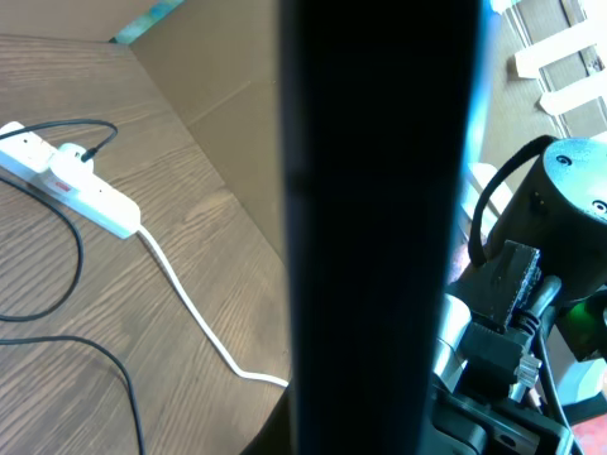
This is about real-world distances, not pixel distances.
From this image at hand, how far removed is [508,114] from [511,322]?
0.91 metres

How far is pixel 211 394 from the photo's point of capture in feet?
2.08

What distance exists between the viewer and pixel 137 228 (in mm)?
647

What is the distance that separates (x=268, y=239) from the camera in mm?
1081

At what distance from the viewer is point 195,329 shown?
67.9 cm

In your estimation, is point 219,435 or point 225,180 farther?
point 225,180

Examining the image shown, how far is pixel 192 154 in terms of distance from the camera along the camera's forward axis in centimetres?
96.0

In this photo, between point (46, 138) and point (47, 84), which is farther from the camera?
point (47, 84)

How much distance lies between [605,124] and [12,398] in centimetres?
113.3

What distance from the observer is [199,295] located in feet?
2.38

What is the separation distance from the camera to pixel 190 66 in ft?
3.11

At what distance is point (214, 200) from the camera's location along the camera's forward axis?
3.093ft

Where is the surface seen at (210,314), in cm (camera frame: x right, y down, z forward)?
(-16.0, 15.1, 72.7)

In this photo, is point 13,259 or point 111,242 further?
point 111,242

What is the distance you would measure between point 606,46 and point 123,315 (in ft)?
3.42

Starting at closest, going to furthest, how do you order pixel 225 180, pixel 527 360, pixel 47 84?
pixel 527 360
pixel 47 84
pixel 225 180

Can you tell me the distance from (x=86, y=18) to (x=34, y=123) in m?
0.27

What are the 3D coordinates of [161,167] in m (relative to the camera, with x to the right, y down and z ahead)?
(-0.275, -0.117, 0.821)

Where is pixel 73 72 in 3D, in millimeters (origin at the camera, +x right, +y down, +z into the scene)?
(-394, -267, 734)

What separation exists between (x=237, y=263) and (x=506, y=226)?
2.444ft

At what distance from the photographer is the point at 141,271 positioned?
638mm

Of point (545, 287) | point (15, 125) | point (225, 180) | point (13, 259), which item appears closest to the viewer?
point (545, 287)

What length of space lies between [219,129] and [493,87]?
0.63 metres
